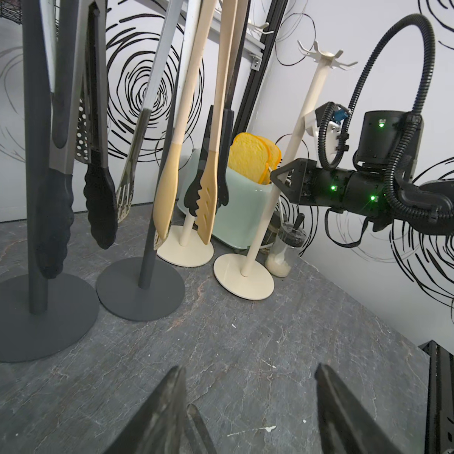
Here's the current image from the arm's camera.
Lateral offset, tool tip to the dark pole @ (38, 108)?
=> 18.3cm left
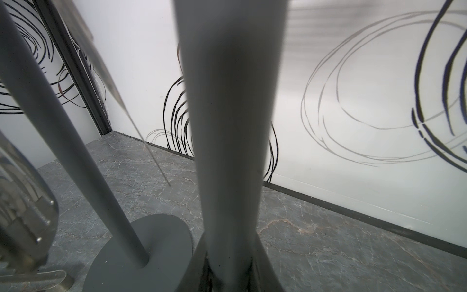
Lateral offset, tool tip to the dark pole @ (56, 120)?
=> 12.1cm left
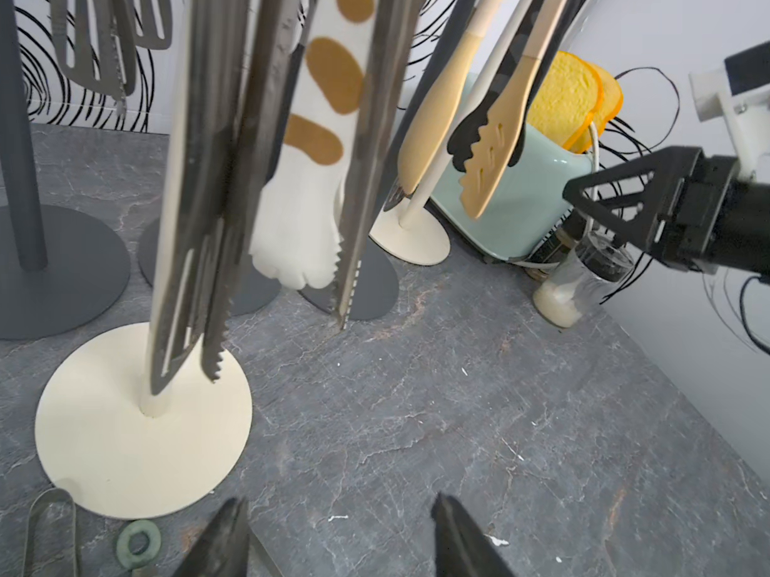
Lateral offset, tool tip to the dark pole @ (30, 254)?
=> 23.8cm left
